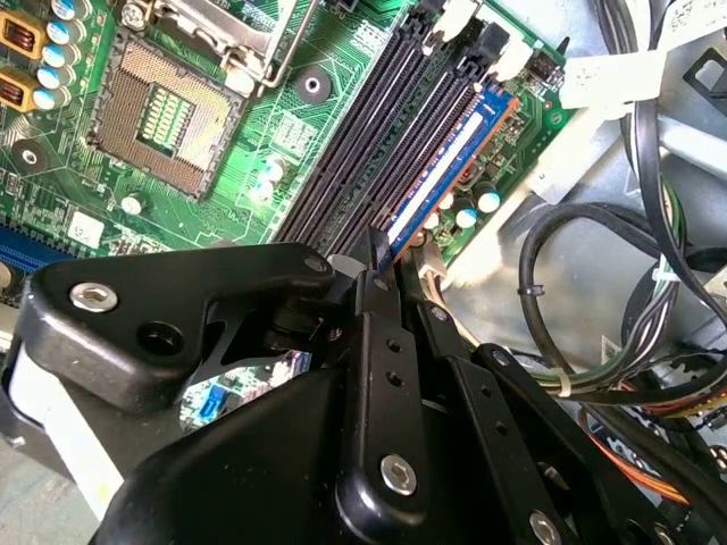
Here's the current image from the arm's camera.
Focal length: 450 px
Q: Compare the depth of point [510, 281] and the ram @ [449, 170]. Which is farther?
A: point [510, 281]
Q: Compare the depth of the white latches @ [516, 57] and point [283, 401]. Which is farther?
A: the white latches @ [516, 57]
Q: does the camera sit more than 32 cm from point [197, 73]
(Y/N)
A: N
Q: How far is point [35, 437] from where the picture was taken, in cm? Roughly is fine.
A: roughly 7 cm
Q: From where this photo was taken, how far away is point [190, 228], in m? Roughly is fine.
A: roughly 0.18 m
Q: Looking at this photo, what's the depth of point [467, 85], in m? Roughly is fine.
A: roughly 0.14 m
